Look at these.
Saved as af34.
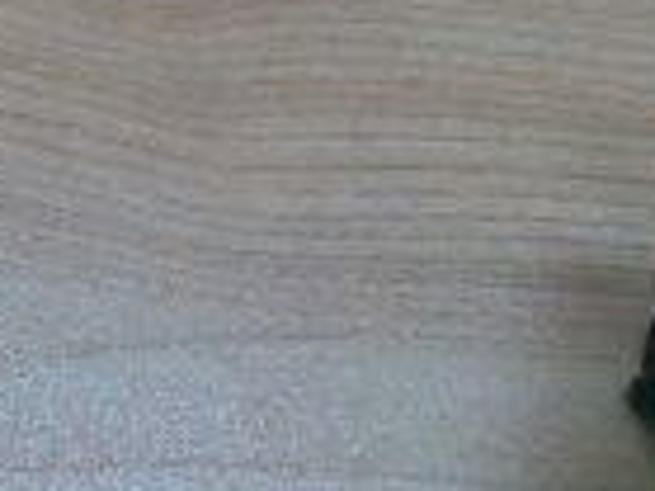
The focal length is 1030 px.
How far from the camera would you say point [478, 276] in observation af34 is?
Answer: 0.108 m
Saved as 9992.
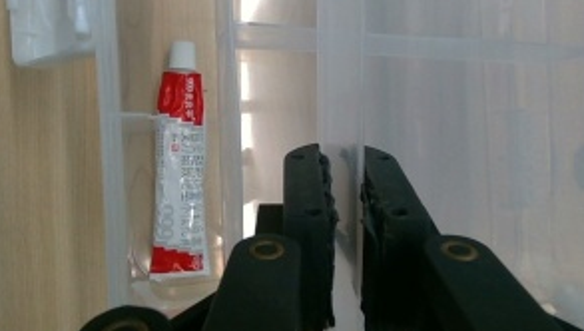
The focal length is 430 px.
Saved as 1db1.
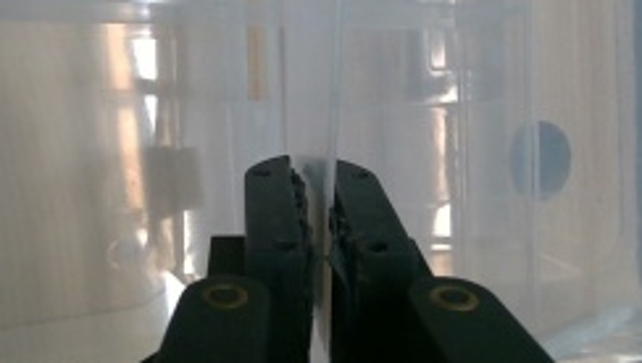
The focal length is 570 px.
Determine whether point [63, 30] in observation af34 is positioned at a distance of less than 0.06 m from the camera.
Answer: no
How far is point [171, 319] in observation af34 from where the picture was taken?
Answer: 0.099 m
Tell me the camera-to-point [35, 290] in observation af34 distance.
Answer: 0.096 m
